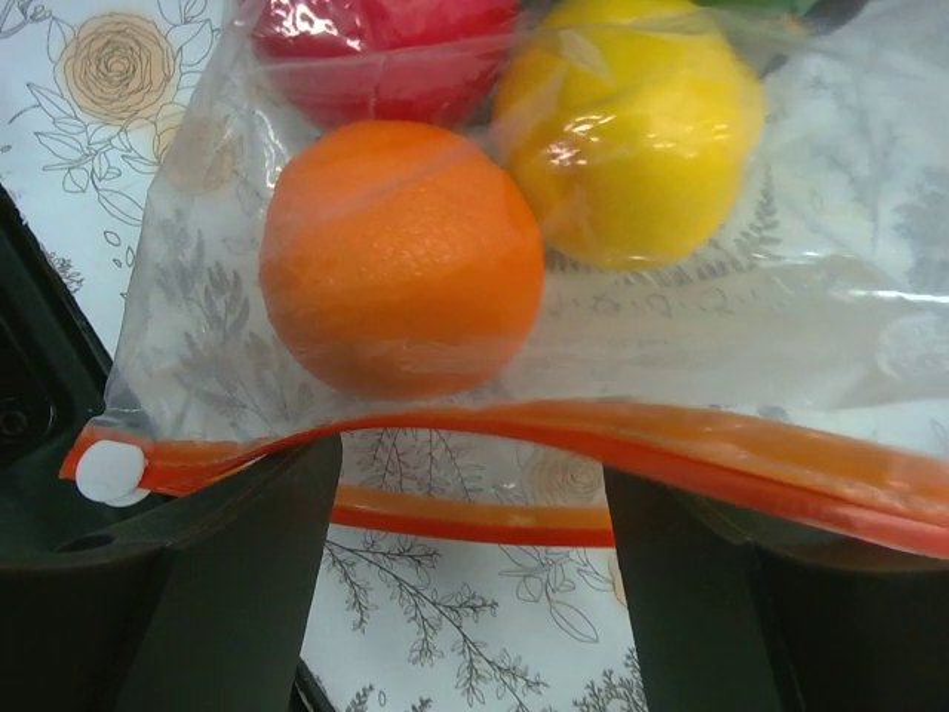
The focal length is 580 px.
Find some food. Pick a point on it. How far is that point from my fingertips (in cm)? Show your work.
Where the fingertips would meet: at (469, 437), depth ≈ 14.9 cm
Food: at (404, 245), depth ≈ 12.7 cm
Forward = object depth - fingertip depth = 12.7 - 14.9 = -2.2 cm
Right of the fingertips ≈ -1.4 cm
Down from the fingertips ≈ -4.5 cm
Straight-line distance = √(forward² + right² + down²) = √((-2.2)² + (-1.4)² + (-4.5)²) = 5.2 cm
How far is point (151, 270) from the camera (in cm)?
19.8
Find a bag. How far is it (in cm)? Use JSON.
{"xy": [730, 174], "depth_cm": 15.5}
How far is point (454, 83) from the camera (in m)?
0.150
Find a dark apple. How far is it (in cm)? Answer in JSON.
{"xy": [347, 60], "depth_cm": 14.2}
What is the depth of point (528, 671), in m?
0.198
